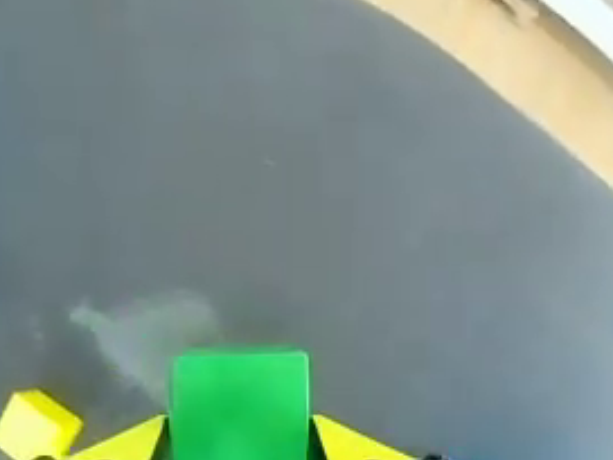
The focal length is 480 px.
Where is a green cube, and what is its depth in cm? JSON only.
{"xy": [240, 404], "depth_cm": 9.2}
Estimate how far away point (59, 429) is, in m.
0.20
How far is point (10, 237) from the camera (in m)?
0.24
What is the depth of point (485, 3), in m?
1.14
